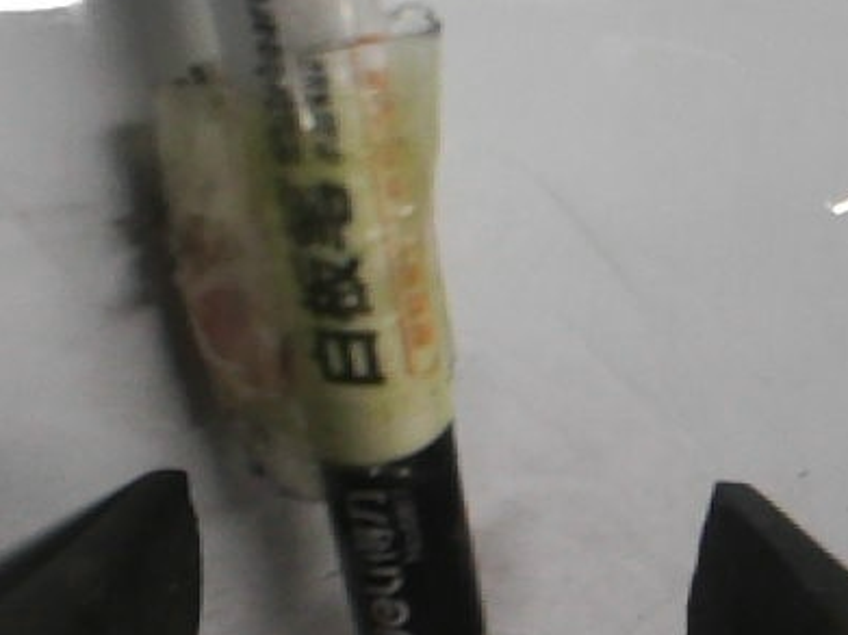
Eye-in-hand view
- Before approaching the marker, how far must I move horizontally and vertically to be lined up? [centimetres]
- left: 0.9 cm, up: 5.3 cm
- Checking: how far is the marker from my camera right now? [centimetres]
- about 9.2 cm
